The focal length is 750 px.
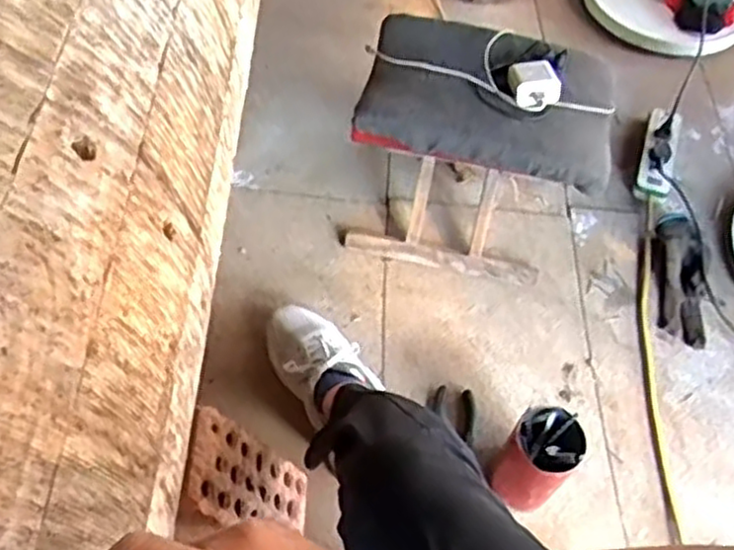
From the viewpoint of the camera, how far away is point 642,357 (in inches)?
42.34

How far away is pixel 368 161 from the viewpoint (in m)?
1.296

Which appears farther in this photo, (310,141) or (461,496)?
(310,141)

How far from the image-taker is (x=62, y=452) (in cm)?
39.9

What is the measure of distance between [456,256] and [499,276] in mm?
70

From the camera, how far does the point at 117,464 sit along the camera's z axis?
1.452ft

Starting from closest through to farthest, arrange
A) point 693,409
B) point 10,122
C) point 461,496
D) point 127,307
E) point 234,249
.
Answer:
point 10,122, point 127,307, point 461,496, point 693,409, point 234,249

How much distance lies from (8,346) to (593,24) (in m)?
1.345

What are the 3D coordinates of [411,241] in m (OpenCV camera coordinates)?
(0.066, -0.050, 1.131)

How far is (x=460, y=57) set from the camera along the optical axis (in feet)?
3.279

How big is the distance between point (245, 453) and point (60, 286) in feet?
1.381

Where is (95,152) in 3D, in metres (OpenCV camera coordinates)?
(-0.175, -0.079, 0.480)

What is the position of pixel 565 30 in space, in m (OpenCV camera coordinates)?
(0.381, -0.471, 1.461)

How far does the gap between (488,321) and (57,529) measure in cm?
79.5

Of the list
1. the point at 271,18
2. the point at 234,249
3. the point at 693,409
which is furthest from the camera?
the point at 271,18

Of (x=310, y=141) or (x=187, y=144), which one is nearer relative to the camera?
(x=187, y=144)

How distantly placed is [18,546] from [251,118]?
38.92 inches

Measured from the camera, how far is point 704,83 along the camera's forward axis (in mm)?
1365

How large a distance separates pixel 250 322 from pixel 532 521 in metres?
0.463

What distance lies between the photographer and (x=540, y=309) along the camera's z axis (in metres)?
1.125

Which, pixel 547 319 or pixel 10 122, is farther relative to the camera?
pixel 547 319

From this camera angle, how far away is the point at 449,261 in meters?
1.141

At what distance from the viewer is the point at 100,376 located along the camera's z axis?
1.435 feet
